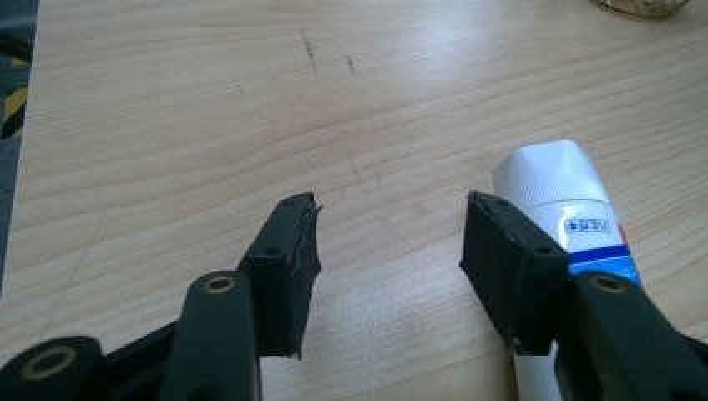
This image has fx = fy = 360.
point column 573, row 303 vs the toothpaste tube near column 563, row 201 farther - the toothpaste tube near column 563, row 201
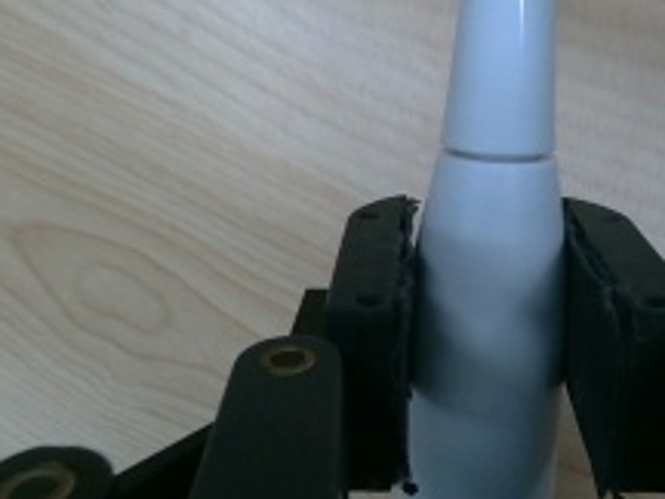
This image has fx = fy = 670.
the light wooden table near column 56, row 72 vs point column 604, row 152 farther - the light wooden table near column 56, row 72
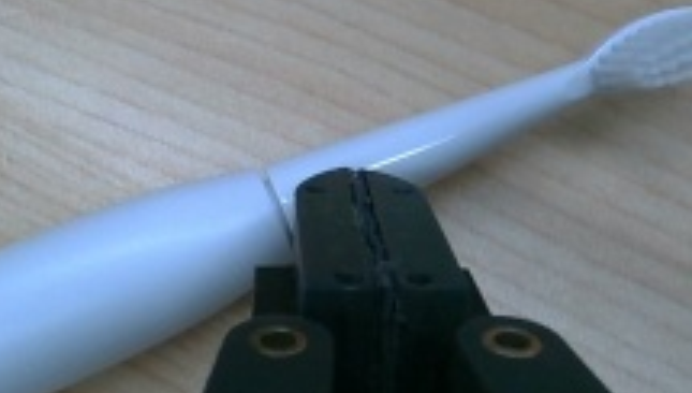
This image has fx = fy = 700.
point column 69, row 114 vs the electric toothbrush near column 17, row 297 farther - point column 69, row 114
